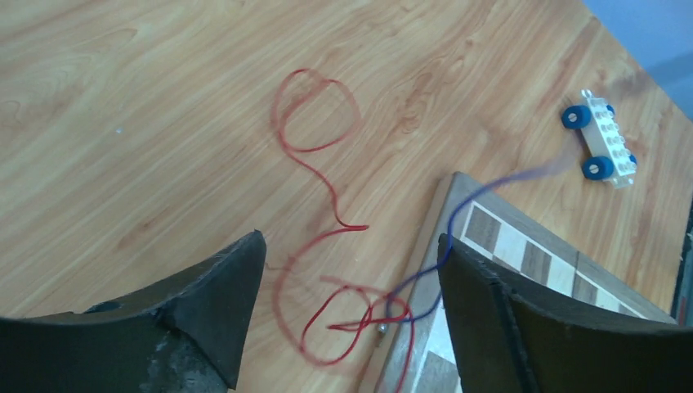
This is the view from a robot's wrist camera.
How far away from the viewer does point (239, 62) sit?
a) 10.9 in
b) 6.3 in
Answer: a
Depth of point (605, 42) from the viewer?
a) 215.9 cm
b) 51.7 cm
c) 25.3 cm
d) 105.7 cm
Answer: b
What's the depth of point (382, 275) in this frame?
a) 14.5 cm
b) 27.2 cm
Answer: b
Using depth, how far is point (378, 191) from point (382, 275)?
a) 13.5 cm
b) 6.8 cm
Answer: b
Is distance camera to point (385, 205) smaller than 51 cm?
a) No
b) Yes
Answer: b
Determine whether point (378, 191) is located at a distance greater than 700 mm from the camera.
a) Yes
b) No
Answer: b
